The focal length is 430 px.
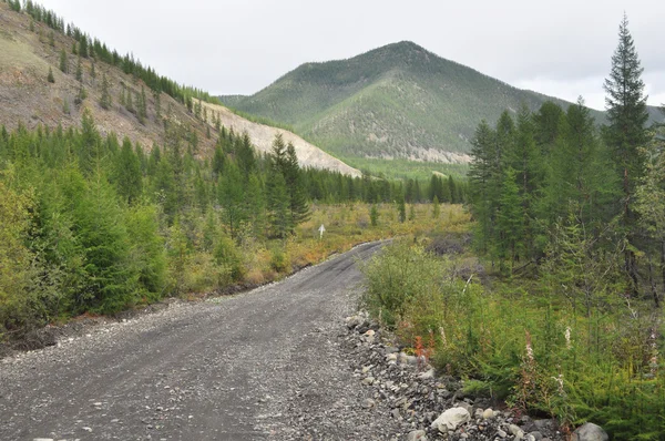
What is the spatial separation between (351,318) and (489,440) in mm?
9373

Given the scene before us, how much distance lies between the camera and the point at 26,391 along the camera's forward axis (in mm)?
8570

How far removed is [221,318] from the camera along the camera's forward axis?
52.6 feet

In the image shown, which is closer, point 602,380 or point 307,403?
point 602,380

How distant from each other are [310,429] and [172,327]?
29.3 ft

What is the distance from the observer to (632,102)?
27.2m

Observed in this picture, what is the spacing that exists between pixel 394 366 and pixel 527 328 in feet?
11.4

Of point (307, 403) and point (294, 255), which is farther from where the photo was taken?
point (294, 255)

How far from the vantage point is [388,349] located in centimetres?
1066

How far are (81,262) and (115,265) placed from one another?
1448mm

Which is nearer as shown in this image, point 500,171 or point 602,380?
point 602,380

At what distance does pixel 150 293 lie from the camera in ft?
60.8

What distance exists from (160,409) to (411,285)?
24.8 ft

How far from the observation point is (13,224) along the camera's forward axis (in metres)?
12.7

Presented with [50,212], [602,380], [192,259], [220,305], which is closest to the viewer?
[602,380]

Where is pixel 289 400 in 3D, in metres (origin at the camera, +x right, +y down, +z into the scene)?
(-0.84, 3.53, 8.47)

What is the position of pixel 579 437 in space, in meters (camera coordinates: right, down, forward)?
(2.93, 2.58, 5.14)

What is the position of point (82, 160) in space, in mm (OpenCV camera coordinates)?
(-33954, -8206, 58688)

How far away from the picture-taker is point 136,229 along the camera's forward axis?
18.3 metres

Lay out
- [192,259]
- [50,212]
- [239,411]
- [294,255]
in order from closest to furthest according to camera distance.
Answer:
[239,411] → [50,212] → [192,259] → [294,255]

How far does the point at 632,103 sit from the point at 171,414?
31.2 metres

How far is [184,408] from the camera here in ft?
26.1

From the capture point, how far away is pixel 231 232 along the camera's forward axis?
43.1m
